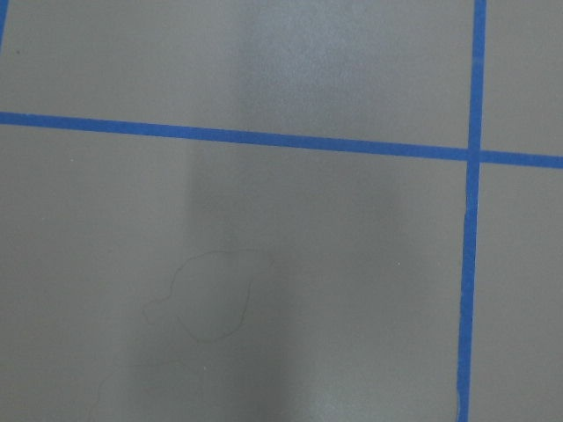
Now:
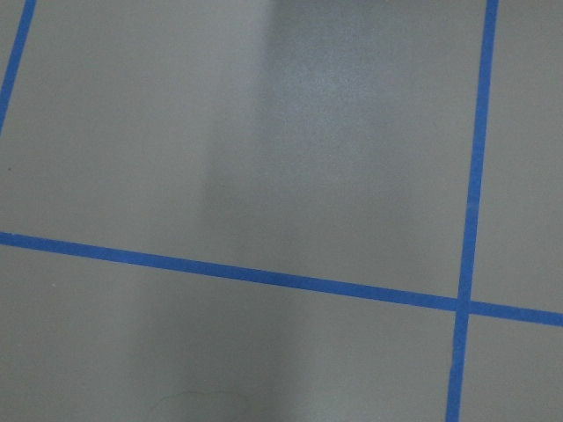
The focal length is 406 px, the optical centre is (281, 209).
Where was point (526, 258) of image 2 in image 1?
[531, 107]
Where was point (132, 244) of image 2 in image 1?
[147, 117]
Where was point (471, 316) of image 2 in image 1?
[482, 164]
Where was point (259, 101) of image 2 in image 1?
out of view
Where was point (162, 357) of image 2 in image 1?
[184, 221]
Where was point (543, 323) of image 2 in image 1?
[550, 167]
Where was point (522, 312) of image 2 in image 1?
[530, 158]
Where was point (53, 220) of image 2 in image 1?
[66, 98]
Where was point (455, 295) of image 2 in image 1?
[465, 146]
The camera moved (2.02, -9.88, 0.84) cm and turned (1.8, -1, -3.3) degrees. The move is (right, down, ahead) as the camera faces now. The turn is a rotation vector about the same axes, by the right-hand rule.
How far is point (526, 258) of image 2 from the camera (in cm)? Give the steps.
In image 1: (531, 107)
Lens distortion: small
Corrected for the turn = (531, 107) rotated by (-1.8, 1, 3.3) degrees = (544, 134)
Shift in y = 134 - 258 = -124 px
Pixels from centre = 134 - 209 = -75 px
Depth = (focal length * move down - pixels from centre * move ahead) / shift = (406 * (-9.88) - (-75) * 0.84) / (-124) = (-4011.28 - (-63)) / (-124) = -3948.28 / (-124) = 31.8 cm
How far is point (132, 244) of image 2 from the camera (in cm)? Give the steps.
In image 1: (147, 117)
Lens distortion: small
Corrected for the turn = (147, 117) rotated by (-1.8, 1, 3.3) degrees = (161, 124)
Shift in y = 124 - 244 = -120 px
Pixels from centre = 124 - 209 = -85 px
Depth = (focal length * move down - pixels from centre * move ahead) / shift = (406 * (-9.88) - (-85) * 0.84) / (-120) = (-4011.28 - (-71.4)) / (-120) = -3939.88 / (-120) = 32.8 cm
